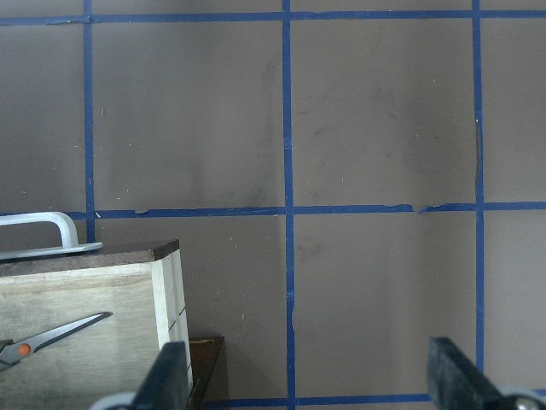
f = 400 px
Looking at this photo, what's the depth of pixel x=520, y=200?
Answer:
49.6 cm
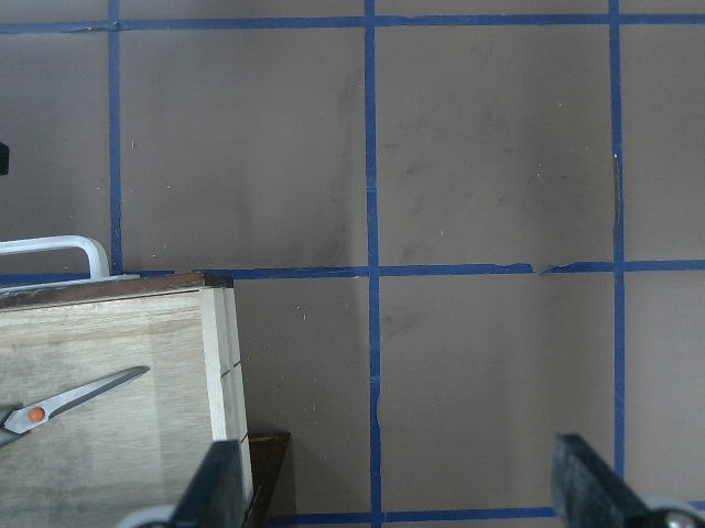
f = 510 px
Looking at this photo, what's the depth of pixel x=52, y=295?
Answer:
31.4 cm
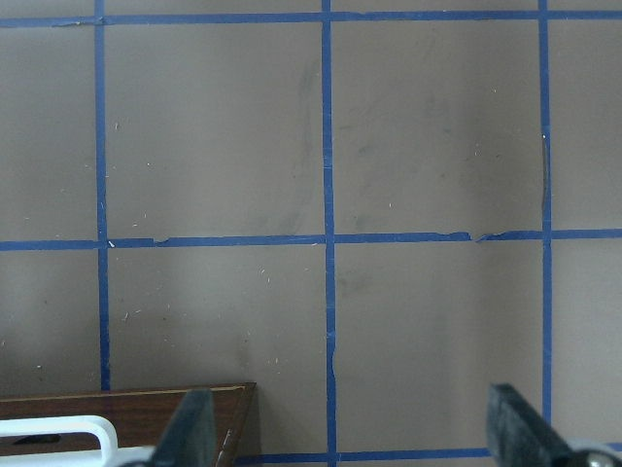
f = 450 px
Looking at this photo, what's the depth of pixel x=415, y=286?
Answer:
49.2 cm
